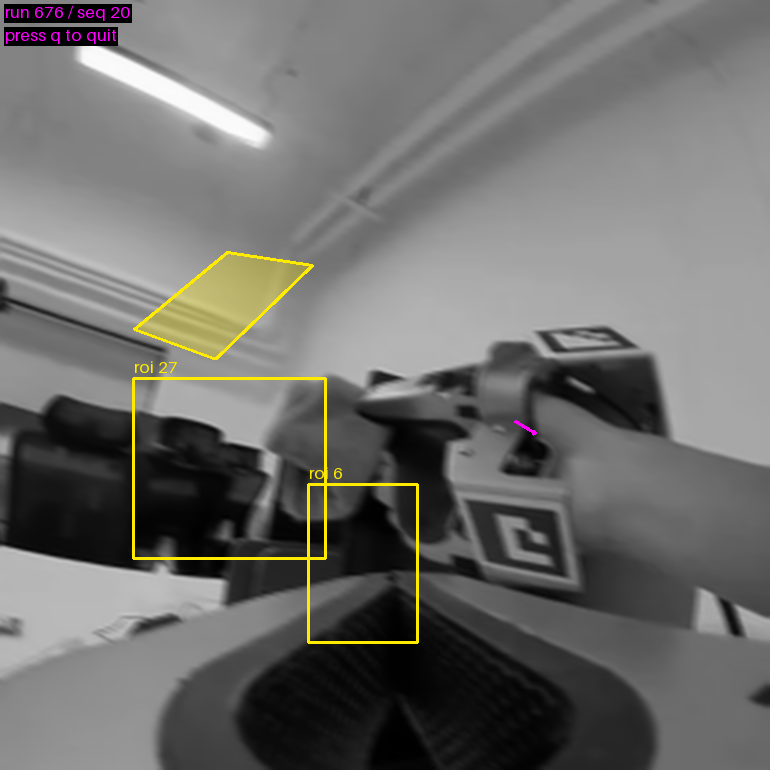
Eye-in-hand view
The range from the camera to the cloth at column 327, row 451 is 27 centimeters.
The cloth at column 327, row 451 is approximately 8 centimeters in width.
